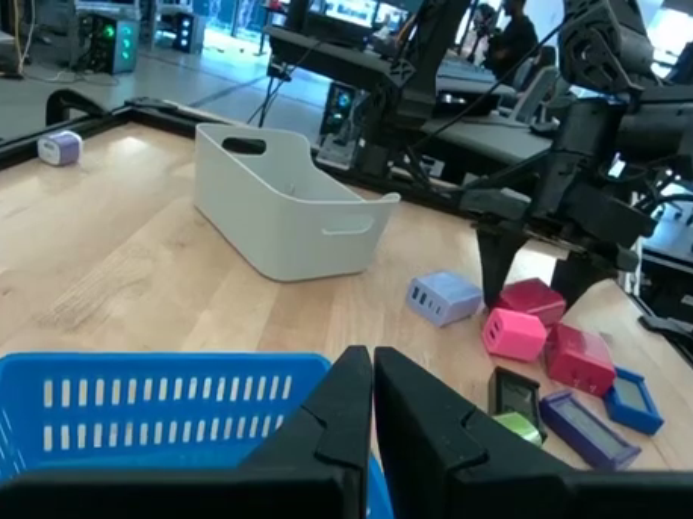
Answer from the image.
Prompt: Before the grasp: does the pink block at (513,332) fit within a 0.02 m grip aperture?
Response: No.

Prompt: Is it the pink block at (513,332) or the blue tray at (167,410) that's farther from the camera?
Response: Farther: the pink block

